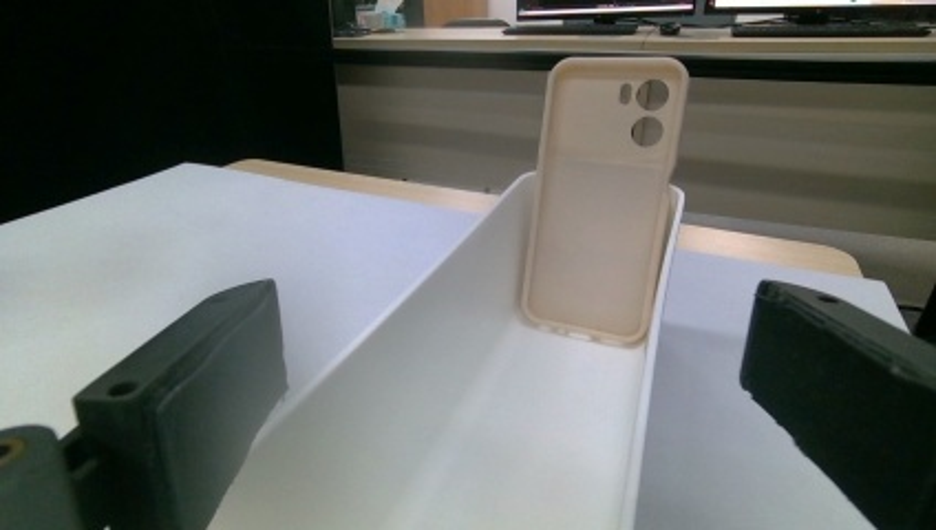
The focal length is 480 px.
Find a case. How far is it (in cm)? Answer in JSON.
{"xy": [601, 208], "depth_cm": 29.9}
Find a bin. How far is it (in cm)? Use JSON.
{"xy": [464, 420], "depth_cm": 25.9}
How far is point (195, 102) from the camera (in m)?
1.482
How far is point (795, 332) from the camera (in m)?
0.078
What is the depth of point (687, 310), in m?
0.337
